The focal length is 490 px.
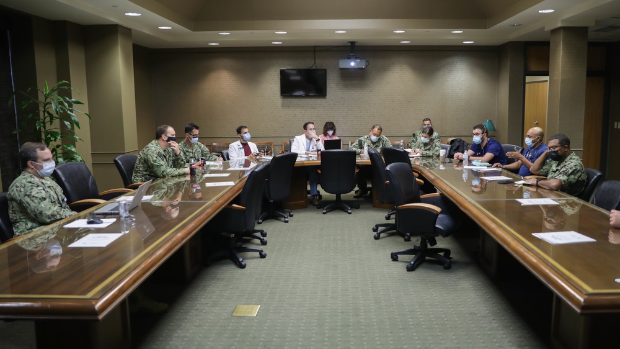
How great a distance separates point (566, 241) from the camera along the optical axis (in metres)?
2.65

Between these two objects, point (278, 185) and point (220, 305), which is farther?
point (278, 185)

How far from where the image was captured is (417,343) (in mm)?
2941

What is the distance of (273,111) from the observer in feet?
33.2

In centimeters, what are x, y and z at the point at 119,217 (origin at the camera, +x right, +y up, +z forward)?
(-126, -29, 327)

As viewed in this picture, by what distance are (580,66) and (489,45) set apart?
2.82m

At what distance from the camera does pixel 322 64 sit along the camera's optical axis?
32.7 ft

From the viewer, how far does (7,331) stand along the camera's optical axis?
3.13 metres

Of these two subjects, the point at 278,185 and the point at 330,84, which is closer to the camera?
the point at 278,185

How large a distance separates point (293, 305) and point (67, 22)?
214 inches

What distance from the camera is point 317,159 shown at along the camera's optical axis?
698cm

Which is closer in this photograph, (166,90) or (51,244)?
(51,244)

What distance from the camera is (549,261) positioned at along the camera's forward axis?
7.73 ft

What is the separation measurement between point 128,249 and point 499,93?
9.07 metres

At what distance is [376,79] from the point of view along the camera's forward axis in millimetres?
10016

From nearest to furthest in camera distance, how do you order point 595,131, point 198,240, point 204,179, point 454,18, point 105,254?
point 105,254 → point 198,240 → point 204,179 → point 454,18 → point 595,131

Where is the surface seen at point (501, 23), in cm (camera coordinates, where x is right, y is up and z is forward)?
(300, 236, 773)

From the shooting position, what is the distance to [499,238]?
291cm

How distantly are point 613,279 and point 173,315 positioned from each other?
265 cm

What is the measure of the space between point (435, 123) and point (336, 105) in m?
2.08

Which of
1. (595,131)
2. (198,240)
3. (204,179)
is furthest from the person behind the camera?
(595,131)

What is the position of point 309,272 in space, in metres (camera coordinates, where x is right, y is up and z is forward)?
(-0.01, -0.86, 4.29)

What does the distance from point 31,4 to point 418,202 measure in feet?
16.2
